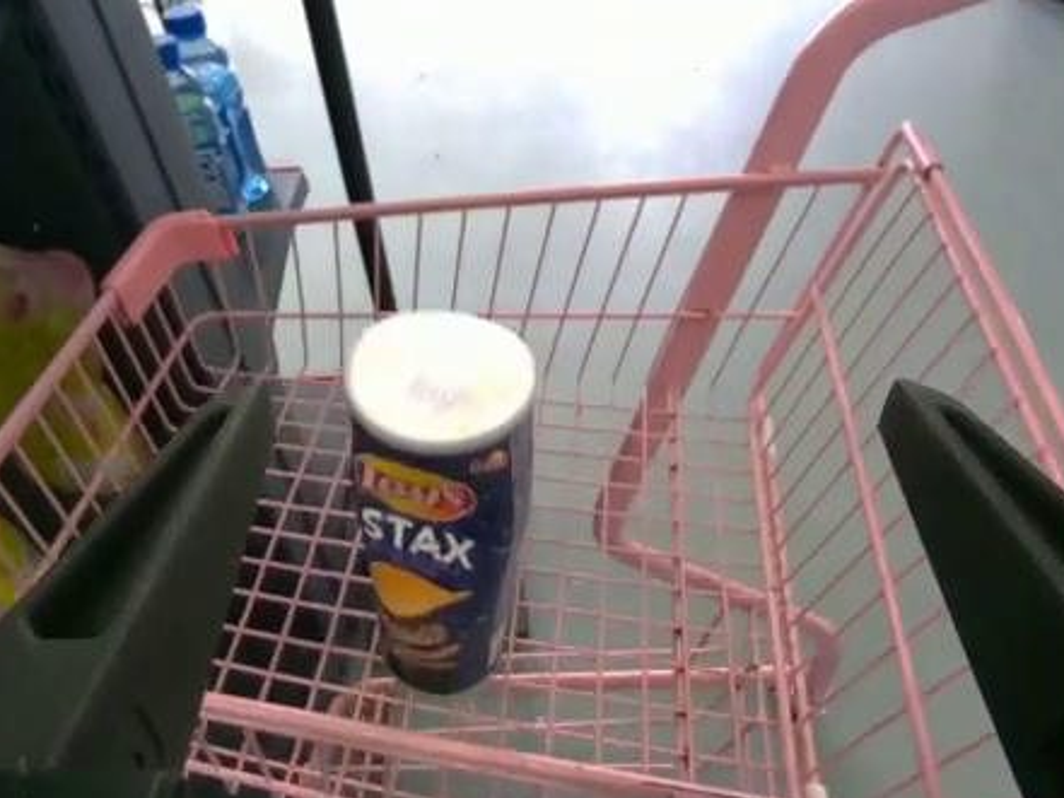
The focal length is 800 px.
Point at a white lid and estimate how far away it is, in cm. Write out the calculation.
Pixel: (445, 370)
Opposite edges: (346, 382), (534, 382)
Size in the image = 534 - 346 = 188 px
Actual size: about 5.7 cm
Distance from the camera = focal length * actual size / size in the image = 800 * 5.7 / 188 = 24.3 cm
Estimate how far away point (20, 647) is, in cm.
7.4
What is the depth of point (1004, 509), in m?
0.09
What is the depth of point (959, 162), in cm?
165.9
